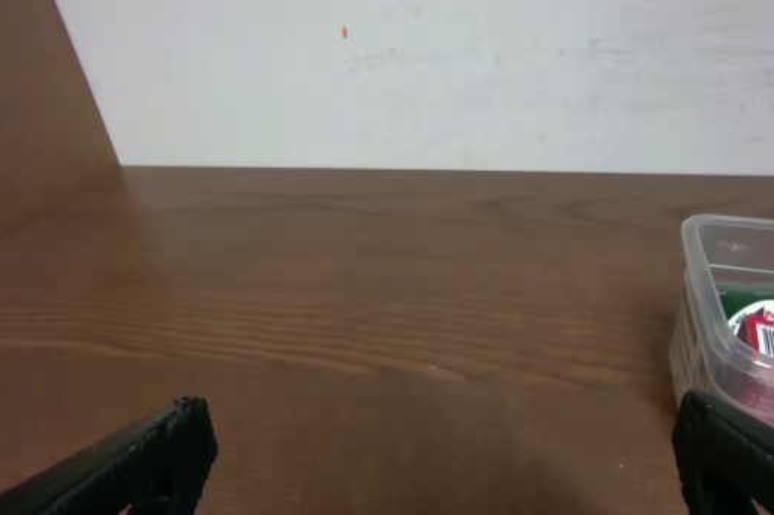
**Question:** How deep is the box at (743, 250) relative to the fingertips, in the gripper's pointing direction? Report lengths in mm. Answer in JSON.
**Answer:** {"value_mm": 196}

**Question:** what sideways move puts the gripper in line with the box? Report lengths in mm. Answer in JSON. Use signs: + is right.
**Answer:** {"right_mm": 192}

